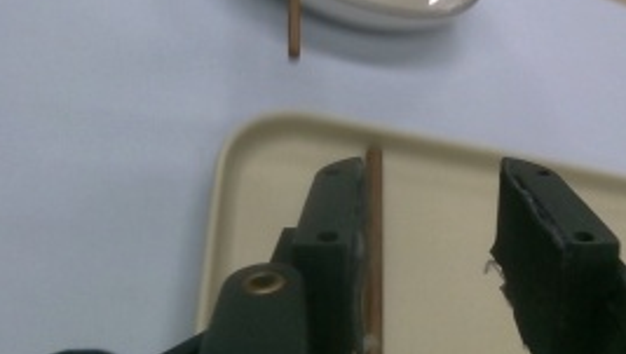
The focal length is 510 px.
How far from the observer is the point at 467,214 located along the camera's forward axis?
0.219m

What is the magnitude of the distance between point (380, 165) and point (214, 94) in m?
0.077

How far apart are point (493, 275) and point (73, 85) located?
18.1cm

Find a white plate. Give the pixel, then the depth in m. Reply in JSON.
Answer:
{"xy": [355, 3], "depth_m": 0.248}

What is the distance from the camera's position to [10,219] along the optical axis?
6.61 inches

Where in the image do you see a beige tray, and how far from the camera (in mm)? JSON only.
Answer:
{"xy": [237, 158], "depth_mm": 195}

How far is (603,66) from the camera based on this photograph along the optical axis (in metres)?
0.347

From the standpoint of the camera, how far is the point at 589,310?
6.6 cm

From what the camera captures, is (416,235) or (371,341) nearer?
(371,341)

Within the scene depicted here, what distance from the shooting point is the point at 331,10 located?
0.846 feet

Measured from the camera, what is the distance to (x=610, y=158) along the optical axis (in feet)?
0.929

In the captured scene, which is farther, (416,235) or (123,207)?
(416,235)

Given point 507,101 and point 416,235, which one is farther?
point 507,101

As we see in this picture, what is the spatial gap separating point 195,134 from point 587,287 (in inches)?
6.58

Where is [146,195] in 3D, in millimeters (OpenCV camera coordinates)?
(-57, 6, 185)

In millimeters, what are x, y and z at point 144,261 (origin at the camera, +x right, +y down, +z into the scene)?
(-53, 27, 171)

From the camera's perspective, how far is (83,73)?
20.8 centimetres

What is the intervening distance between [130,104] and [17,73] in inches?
1.53

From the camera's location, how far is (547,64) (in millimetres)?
323
